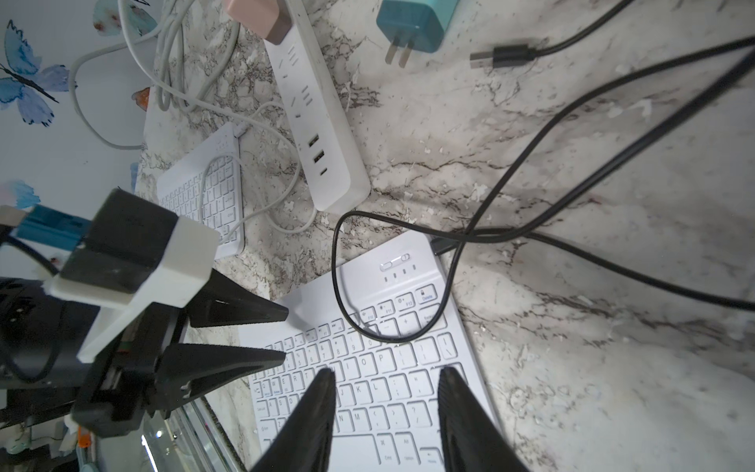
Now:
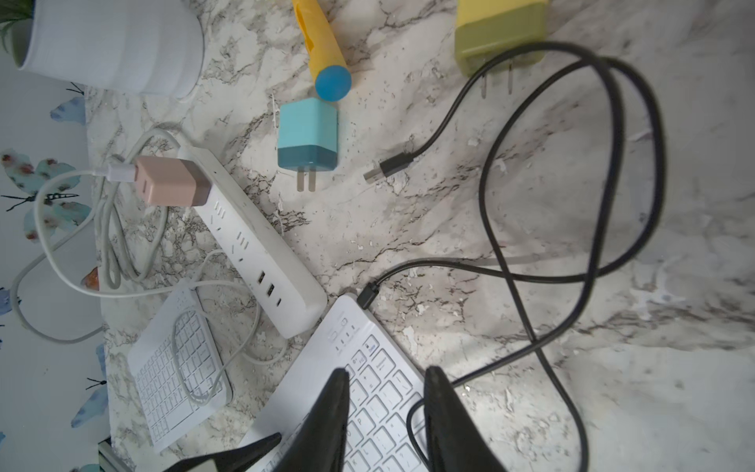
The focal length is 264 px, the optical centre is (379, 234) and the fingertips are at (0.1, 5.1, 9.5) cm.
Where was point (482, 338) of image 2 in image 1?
[523, 288]
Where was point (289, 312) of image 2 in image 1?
[330, 185]
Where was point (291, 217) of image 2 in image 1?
[362, 94]
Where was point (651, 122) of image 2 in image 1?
out of view
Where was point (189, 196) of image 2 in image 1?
[267, 24]
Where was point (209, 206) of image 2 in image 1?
[283, 48]
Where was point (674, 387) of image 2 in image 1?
[725, 415]
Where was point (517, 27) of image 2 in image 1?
out of view
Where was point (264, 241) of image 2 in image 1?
[328, 105]
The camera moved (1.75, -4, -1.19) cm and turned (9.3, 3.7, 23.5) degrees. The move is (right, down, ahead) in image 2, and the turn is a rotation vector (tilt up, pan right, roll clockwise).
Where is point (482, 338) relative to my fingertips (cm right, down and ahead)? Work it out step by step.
Match in image 1: (523, 288)
Lens distortion: small
With the camera's turn undone = (523, 288) rotated by (-9.3, -3.7, -23.5) degrees = (524, 271)
Parallax in y = 271 - 338 = -67 px
Pixels from centre = 271 - 234 = 37 px
Depth = (focal length * move down - pixels from centre * move ahead) / parallax = (264 * (-4) - 37 * (-1.19)) / (-67) = (-1056 - (-44.03)) / (-67) = -1011.97 / (-67) = 15.1 cm
Right of the camera: about 5.9 cm
Down from the camera: about 5.6 cm
From the fingertips = (right, down, depth) - fingertips = (5.9, 5.6, 15.1) - (0.1, 5.1, 9.5) = (5.8, 0.5, 5.6) cm
Between the fingers? no
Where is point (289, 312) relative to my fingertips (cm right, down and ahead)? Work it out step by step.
Match in image 1: (330, 185)
Lens distortion: small, but non-square pixels can throw off triangulation
Depth: about 20.7 cm
Right of the camera: about -7.1 cm
Down from the camera: about 5.7 cm
From the fingertips = (right, down, depth) - fingertips = (-7.1, 5.7, 20.7) - (0.1, 5.1, 9.5) = (-7.2, 0.6, 11.2) cm
Between the fingers? no
